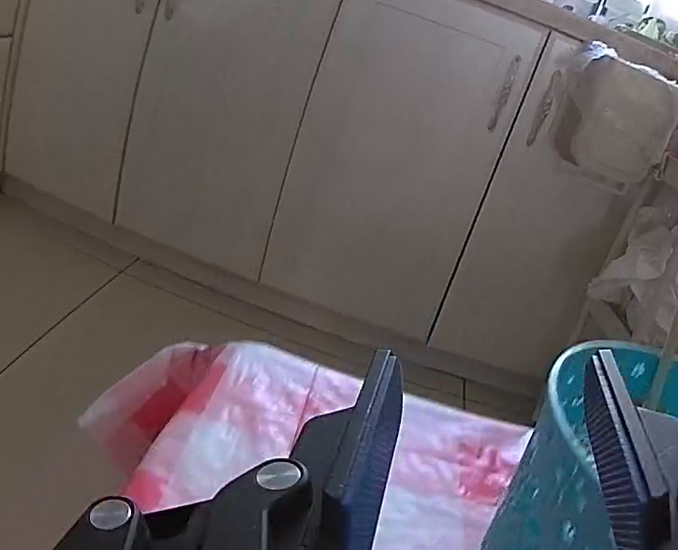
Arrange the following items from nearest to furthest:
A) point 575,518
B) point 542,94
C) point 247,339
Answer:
point 575,518, point 542,94, point 247,339

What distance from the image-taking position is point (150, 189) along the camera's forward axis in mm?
1199

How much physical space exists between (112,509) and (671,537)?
0.077m

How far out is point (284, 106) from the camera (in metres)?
1.063

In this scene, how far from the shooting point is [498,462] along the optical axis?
381 millimetres

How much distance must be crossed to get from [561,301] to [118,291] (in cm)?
91.5

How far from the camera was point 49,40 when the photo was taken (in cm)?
111.5

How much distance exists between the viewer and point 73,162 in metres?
1.219

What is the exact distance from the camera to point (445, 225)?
1082 millimetres

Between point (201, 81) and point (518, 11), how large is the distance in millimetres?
618

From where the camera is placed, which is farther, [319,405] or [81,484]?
[81,484]

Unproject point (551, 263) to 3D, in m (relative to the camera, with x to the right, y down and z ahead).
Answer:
(0.406, -0.020, 1.057)

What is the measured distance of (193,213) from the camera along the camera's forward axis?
119.8 centimetres

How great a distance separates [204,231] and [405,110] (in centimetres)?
49.7

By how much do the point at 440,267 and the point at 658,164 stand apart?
1.529ft

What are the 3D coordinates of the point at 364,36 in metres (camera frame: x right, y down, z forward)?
(0.033, -0.427, 0.978)

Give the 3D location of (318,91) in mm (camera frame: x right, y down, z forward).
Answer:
(-46, -337, 1037)

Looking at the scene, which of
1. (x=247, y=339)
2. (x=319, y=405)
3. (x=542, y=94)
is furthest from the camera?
(x=247, y=339)

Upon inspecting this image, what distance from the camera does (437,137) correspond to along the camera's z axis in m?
1.020

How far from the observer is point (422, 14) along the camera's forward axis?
36.99 inches

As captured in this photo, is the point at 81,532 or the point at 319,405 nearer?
the point at 81,532

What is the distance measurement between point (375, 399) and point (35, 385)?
939 millimetres
